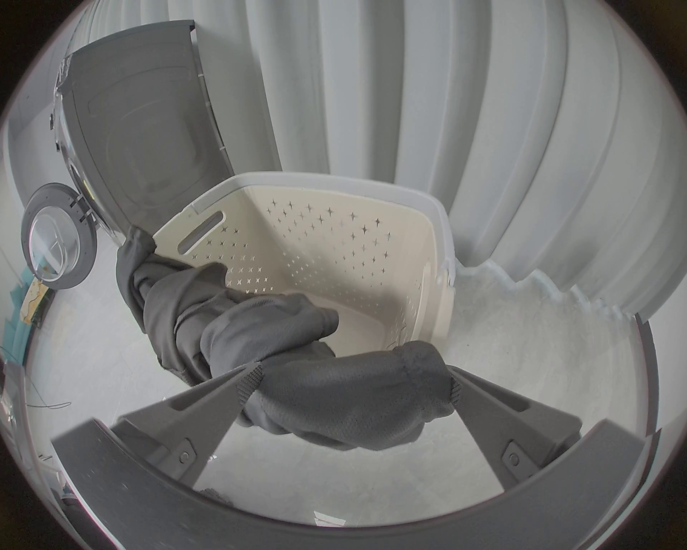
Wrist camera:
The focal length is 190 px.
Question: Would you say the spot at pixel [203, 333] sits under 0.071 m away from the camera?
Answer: no

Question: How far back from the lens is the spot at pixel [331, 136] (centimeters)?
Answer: 45.8 cm

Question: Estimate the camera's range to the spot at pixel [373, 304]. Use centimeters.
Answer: 43.2 cm

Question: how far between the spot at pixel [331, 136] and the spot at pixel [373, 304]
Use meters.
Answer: 0.479 m

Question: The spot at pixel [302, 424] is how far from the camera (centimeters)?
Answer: 8.0 cm

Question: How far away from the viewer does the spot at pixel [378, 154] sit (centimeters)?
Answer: 40.8 cm

